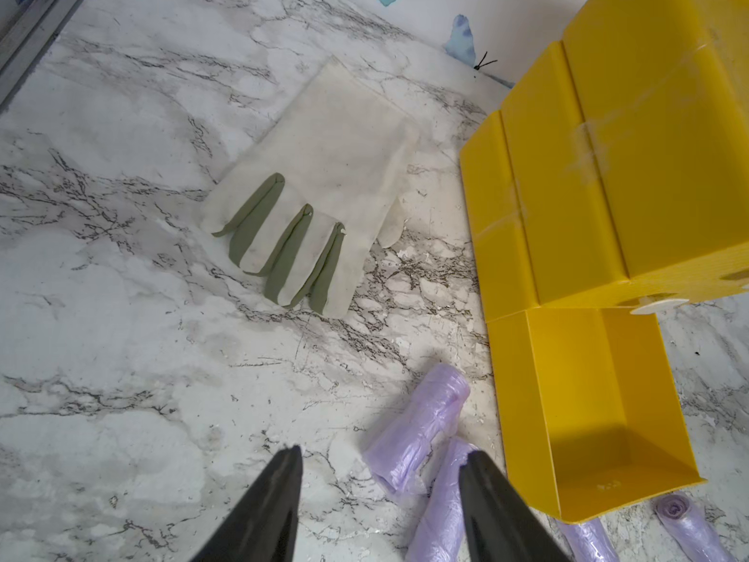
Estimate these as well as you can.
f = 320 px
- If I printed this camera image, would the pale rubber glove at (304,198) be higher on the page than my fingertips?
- yes
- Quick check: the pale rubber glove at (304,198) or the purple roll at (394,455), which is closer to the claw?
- the purple roll
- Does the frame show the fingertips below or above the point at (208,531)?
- above
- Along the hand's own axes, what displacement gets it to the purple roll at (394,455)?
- 1.2 cm to the right, 13.5 cm down, 10.1 cm forward
